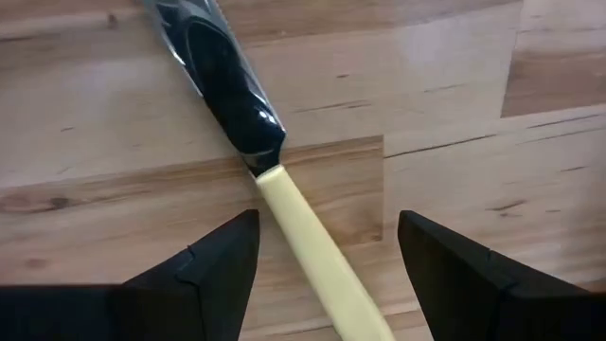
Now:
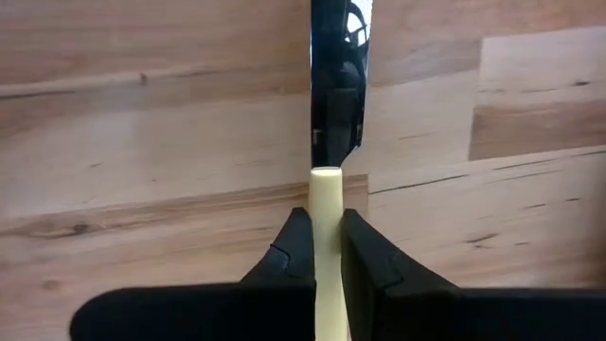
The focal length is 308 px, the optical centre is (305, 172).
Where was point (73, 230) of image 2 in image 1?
[51, 204]
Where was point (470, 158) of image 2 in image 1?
[502, 115]
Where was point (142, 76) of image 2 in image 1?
[110, 15]
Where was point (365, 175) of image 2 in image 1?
[381, 136]
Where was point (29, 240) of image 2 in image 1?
[4, 215]
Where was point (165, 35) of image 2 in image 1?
out of view
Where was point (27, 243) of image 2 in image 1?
[2, 220]
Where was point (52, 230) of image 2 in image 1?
[28, 205]
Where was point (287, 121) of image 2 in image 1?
[289, 72]
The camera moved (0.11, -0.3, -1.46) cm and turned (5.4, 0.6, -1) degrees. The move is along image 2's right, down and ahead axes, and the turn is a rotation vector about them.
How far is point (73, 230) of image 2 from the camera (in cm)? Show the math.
Match in image 1: (51, 204)
Lens distortion: small
Corrected for the turn = (51, 204) rotated by (-5.4, -0.6, 1) degrees = (41, 230)
Parallax in x = 41 - 73 = -32 px
Pixels from centre = 41 - 305 = -264 px
Depth = (focal length × move right - pixels from centre × move ahead) / parallax = (308 × 0.11 - (-264) × (-1.46)) / (-32) = (33.88 - 385.44) / (-32) = -351.56 / (-32) = 11.0 cm
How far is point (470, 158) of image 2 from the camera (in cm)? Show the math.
Match in image 1: (502, 115)
Lens distortion: small
Corrected for the turn = (502, 115) rotated by (-5.4, -0.6, 1) degrees = (496, 148)
Parallax in x = 496 - 470 = 26 px
Pixels from centre = 496 - 305 = 191 px
Depth = (focal length × move right - pixels from centre × move ahead) / parallax = (308 × 0.11 - 191 × (-1.46)) / 26 = (33.88 - (-278.86)) / 26 = 312.74 / 26 = 12.0 cm
